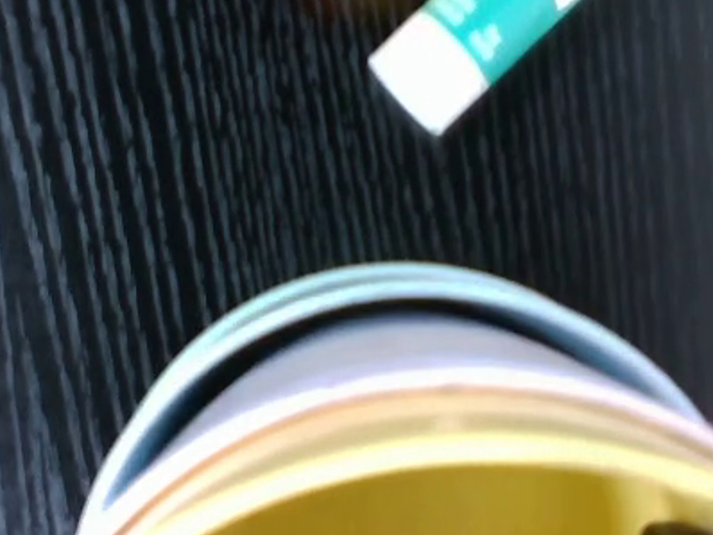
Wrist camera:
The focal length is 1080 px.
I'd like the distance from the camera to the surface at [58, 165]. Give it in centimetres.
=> 20.2
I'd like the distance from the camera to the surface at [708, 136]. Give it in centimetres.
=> 21.5
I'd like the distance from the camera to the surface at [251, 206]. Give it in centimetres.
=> 20.6
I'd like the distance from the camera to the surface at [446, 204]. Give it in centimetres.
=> 21.3
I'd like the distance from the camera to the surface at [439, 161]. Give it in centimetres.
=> 21.2
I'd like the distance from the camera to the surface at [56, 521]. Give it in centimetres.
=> 20.7
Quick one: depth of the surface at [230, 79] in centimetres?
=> 20.4
